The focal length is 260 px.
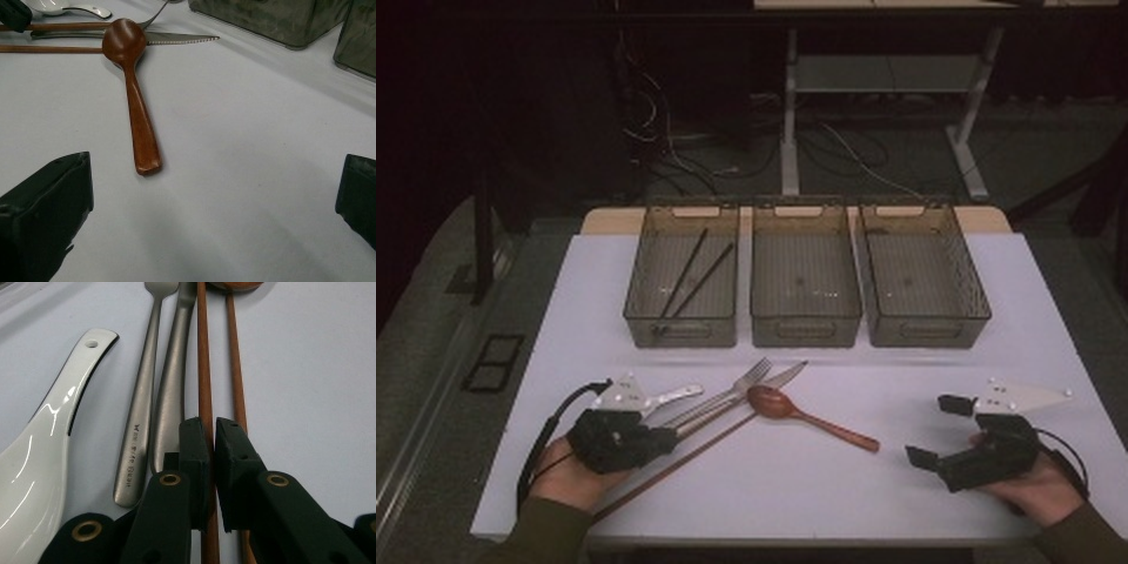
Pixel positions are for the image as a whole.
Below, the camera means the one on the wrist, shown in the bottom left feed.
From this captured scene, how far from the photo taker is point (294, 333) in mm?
172

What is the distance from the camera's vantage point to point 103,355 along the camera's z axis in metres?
0.133

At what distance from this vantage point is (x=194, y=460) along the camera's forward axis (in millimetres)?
77

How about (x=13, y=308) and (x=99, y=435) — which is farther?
(x=13, y=308)

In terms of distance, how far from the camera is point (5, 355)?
0.440 feet

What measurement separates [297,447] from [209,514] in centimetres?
7.5

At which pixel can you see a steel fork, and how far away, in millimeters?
(139, 417), 126 millimeters

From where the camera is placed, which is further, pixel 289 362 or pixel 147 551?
pixel 289 362

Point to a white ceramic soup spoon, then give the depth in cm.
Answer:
(25, 476), 10.2 cm

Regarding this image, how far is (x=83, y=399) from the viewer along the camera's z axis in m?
0.131

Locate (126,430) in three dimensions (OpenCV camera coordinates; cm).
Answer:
(-3.0, 0.4, 12.4)

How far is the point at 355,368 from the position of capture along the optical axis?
167 millimetres

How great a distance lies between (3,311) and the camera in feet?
0.475

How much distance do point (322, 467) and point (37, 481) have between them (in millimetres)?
137

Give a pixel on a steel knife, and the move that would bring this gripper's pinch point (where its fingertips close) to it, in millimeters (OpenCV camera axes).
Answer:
[171,400], offset (-17, -19, 19)

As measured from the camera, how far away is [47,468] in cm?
10.4

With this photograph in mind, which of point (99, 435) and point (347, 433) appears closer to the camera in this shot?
point (99, 435)

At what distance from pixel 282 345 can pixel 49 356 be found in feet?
0.463

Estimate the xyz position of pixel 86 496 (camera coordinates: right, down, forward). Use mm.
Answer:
(-45, 33, 112)

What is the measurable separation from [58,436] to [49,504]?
2.8 cm
